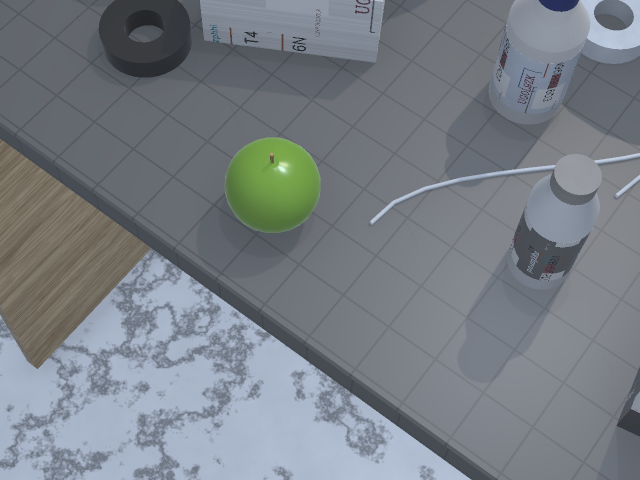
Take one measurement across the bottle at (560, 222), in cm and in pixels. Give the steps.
Real size ≈ 4.4 cm
Endpoints: (526, 206), (587, 236)
Size in the image = √((587 - 526)² + (236 - 206)²) = 68 px
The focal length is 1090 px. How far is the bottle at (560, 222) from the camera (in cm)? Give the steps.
Distance = focal length × real size / size in the image = 1090 × 4.4 / 68 = 70.5 cm
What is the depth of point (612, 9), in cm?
89.2
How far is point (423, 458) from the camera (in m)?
1.519
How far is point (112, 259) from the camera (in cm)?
156.5
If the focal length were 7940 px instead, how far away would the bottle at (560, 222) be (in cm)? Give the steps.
Distance = focal length × real size / size in the image = 7940 × 4.4 / 68 = 513.8 cm
